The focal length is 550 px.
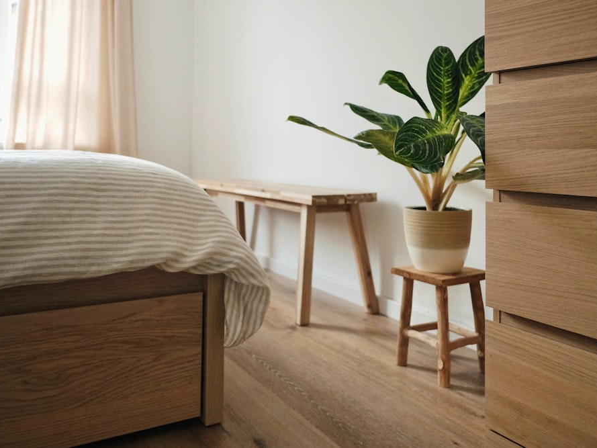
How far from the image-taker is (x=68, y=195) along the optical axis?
1.03 m

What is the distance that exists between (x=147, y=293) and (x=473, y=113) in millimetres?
1200

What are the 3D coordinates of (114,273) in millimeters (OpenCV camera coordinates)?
(-353, 94, 1064)

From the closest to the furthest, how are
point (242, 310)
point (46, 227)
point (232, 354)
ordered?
1. point (46, 227)
2. point (242, 310)
3. point (232, 354)

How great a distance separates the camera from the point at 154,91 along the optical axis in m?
3.68

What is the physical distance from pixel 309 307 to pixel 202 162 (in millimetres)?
2000

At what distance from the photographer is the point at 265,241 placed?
3070 mm

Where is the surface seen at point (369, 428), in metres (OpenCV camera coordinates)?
(0.16, 0.46, 1.23)

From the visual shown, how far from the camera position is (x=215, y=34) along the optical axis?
138 inches

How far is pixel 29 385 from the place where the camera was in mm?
1025

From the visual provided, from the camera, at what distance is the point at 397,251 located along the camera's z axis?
213cm

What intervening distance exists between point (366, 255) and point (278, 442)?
1.11m

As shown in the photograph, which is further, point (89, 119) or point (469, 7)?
point (89, 119)

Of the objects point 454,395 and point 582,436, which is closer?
point 582,436

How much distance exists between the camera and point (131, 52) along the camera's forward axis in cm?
343

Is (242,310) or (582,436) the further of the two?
(242,310)

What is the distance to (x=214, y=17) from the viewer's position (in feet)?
11.6

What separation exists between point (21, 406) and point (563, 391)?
0.94 metres

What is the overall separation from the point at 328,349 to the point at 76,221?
0.98 metres

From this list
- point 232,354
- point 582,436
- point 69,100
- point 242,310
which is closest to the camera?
point 582,436

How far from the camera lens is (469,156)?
183cm

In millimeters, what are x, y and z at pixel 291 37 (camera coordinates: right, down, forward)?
(-33, -932, 2763)

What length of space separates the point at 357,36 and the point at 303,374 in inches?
56.4
